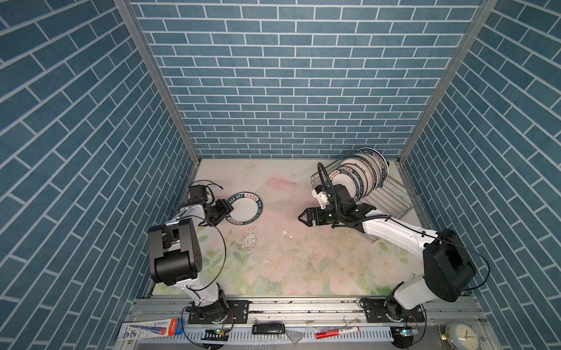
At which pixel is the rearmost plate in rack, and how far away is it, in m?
(369, 148), 1.006 m
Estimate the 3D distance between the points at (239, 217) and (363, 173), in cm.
58.5
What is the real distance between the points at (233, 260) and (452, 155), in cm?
99.3
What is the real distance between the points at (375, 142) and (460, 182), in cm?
45.8
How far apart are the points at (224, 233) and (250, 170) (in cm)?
38.2
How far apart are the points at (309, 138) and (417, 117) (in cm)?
54.5
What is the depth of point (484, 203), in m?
0.741
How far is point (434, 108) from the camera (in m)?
0.996
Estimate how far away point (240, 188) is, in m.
1.102
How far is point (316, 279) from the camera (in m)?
0.827
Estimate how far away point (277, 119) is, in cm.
106.8
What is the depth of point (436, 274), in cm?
44.8
